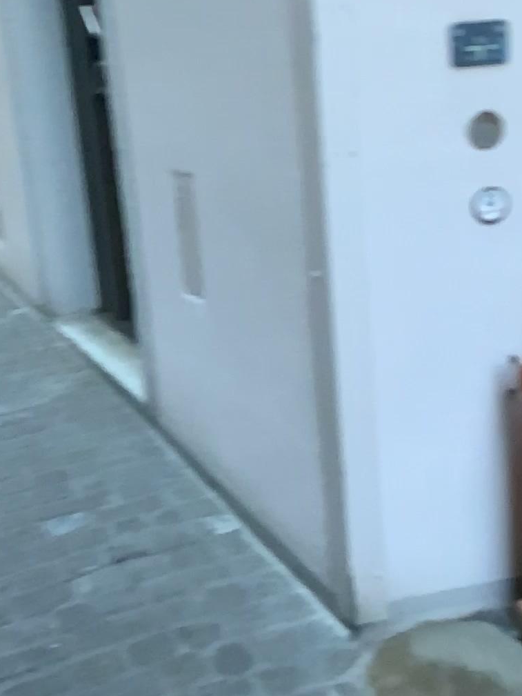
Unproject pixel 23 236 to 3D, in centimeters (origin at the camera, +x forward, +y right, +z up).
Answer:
(465, -100, 47)

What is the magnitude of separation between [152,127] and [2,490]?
105cm

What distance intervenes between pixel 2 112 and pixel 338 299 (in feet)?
9.62

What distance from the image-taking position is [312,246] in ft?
6.78

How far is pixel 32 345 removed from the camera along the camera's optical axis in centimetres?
433

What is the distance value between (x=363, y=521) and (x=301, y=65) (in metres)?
0.86

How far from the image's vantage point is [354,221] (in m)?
1.94

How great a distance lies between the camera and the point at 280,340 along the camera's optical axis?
2.24m

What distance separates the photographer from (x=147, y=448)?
3.20 metres

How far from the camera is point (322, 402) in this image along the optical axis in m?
2.11

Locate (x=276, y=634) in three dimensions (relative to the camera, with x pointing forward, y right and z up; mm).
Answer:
(2199, 31, -572)

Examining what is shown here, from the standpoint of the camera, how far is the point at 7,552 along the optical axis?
2.65m

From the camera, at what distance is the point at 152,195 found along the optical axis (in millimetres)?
2915

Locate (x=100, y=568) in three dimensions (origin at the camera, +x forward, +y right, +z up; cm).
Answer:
(254, -37, -50)

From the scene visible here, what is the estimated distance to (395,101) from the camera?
6.27 feet
